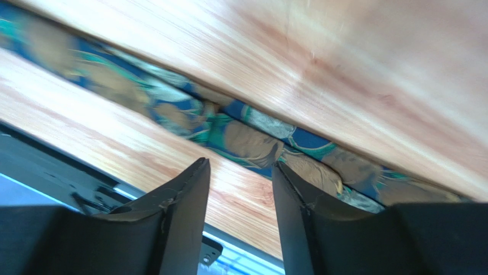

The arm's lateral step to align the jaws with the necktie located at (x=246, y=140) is 0.5 centimeters right.
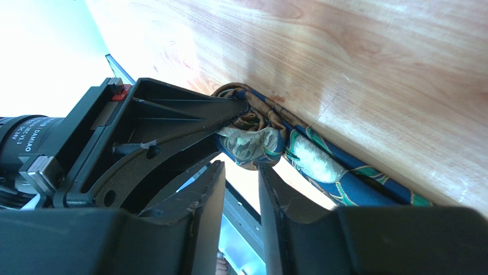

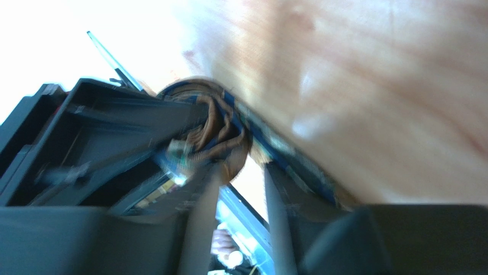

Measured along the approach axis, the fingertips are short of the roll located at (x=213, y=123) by 1.4 centimeters.
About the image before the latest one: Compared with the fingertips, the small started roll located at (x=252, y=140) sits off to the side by 0.8 centimeters right.
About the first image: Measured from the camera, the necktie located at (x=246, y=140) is 21.1 centimeters away.
